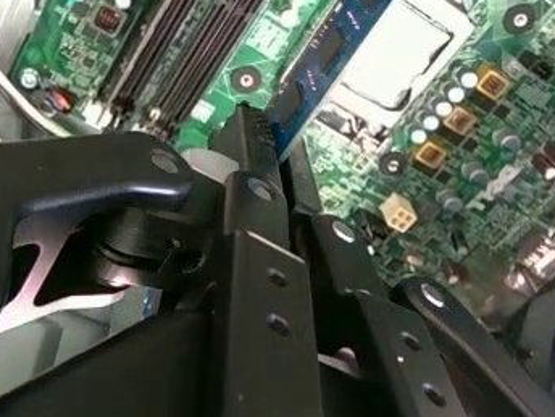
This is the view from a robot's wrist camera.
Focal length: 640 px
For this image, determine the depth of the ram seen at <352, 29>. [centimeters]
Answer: 15.3
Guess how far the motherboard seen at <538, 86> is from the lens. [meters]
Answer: 0.266
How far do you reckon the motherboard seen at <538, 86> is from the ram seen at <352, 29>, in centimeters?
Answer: 14.2
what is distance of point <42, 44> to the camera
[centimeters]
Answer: 23.5
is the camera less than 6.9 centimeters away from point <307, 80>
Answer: No
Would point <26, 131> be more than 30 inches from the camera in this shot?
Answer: No
